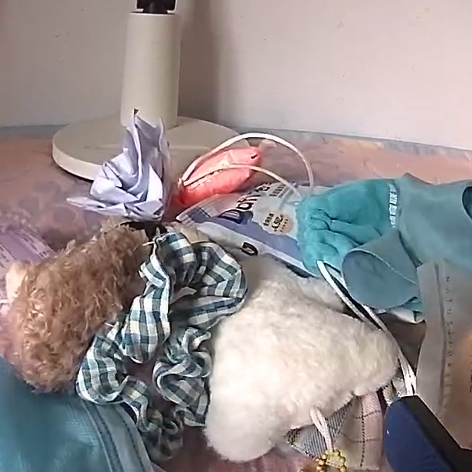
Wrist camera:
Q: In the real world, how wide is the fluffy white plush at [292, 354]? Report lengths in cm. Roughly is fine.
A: 5
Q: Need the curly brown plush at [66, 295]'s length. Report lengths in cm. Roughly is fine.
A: 6
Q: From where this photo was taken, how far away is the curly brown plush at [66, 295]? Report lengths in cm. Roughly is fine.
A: 15
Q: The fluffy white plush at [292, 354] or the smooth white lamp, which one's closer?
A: fluffy white plush
